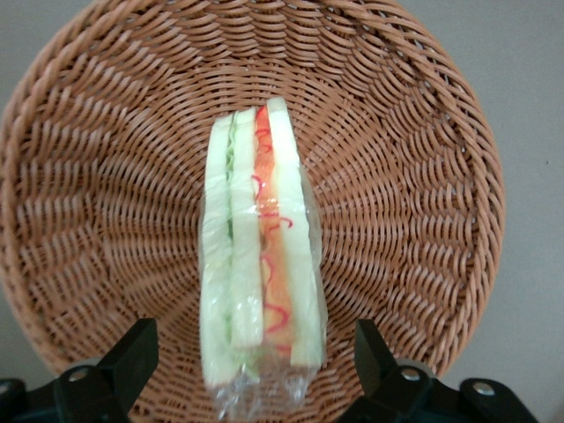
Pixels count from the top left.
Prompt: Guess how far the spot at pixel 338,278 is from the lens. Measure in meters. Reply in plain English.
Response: The depth of the spot at pixel 338,278 is 0.241 meters.

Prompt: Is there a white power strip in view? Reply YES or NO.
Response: NO

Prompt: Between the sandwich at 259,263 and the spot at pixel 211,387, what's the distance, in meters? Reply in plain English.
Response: The estimated distance from the spot at pixel 211,387 to the sandwich at 259,263 is 0.049 meters.

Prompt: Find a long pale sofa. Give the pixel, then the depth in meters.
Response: The camera can't see the long pale sofa from here.

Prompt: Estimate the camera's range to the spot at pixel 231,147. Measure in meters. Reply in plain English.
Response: In camera coordinates, the spot at pixel 231,147 has a depth of 0.176 meters.

